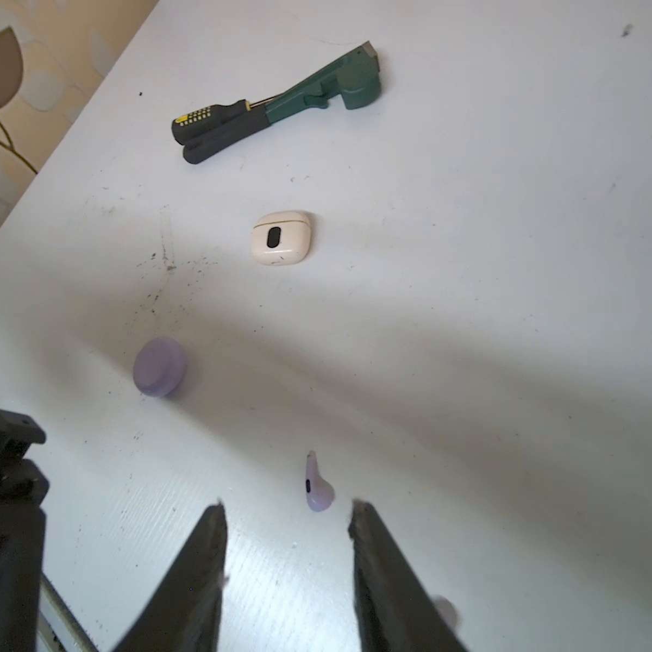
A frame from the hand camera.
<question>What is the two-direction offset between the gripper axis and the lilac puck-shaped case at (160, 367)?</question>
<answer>left 10.4 cm / down 8.7 cm</answer>
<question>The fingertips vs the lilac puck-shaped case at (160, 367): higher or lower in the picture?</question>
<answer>lower</answer>
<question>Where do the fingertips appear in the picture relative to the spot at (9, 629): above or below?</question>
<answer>above</answer>
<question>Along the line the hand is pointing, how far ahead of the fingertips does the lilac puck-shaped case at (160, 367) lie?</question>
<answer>approximately 19.5 cm</answer>
